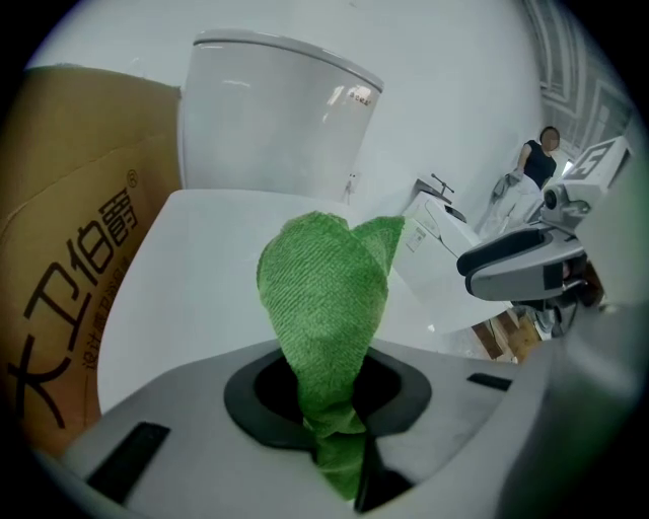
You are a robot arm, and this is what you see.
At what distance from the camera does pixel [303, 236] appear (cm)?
6.0cm.
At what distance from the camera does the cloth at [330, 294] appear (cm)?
5.6cm.
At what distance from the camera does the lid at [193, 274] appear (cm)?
13.1cm.
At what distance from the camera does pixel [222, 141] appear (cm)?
20.2cm.
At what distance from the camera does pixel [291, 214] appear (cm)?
24.8cm.
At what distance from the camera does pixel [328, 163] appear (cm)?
29.9cm.
